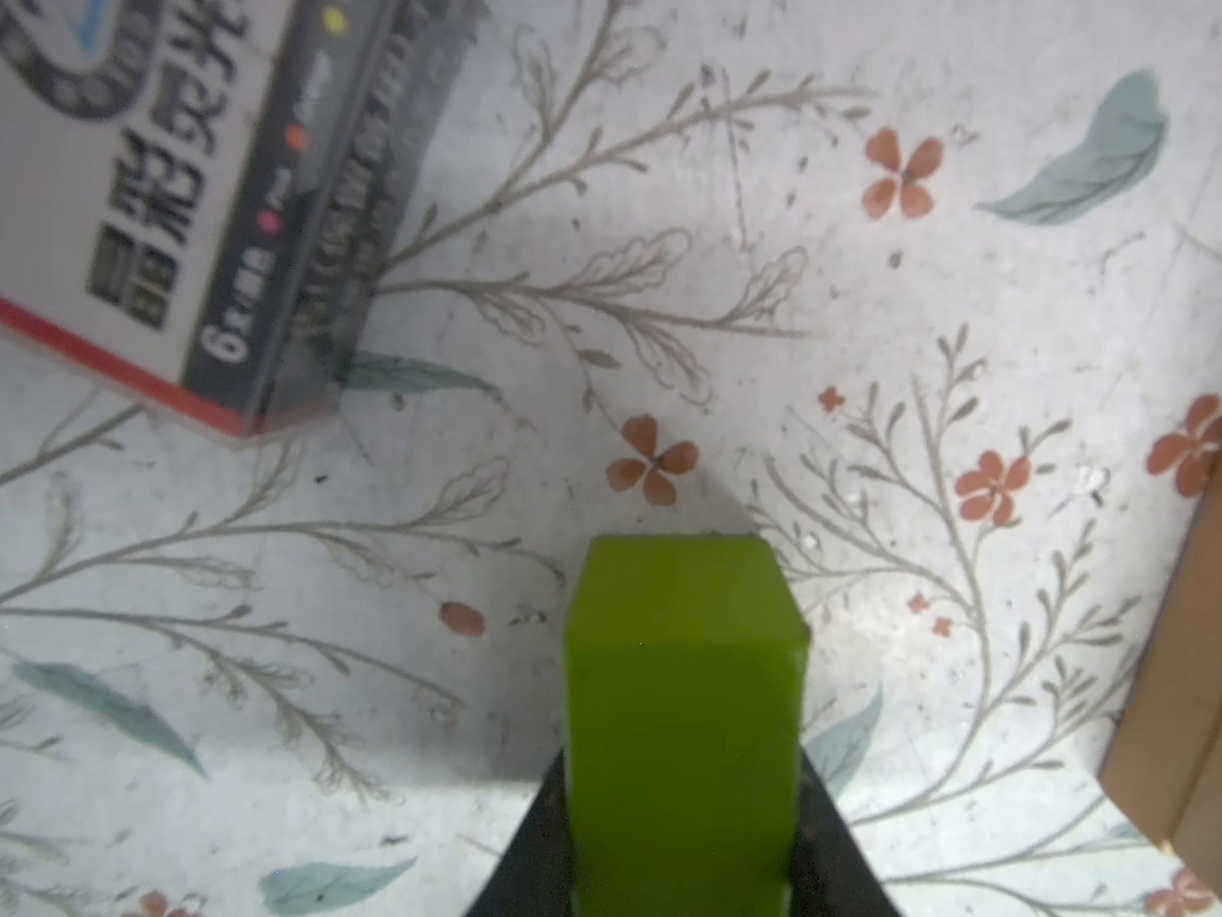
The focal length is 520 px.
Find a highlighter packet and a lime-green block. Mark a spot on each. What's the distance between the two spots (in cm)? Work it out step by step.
Highlighter packet: at (144, 181), depth ≈ 5.7 cm
Lime-green block: at (683, 697), depth ≈ 6.0 cm
Offset across the image ≈ 8.1 cm
Depth offset = 6.0 - 5.7 = 0.3 cm
Straight-line distance = sqrt(offset across the image^2 + depth offset^2) = sqrt(8.1^2 + 0.3^2) = 8.1 cm
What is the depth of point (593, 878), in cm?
6.7
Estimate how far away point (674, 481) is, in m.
0.09
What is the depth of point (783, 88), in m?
0.07
